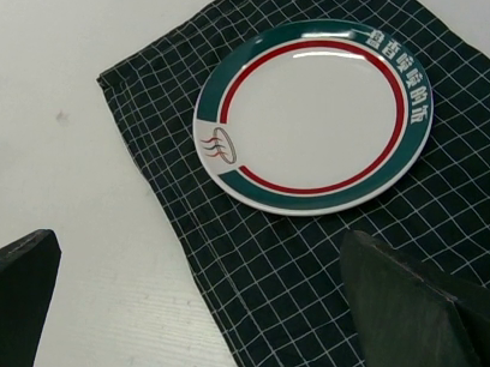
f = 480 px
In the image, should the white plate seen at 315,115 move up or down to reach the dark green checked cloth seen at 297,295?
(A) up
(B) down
(B) down
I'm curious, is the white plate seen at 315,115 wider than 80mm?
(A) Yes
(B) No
(A) Yes
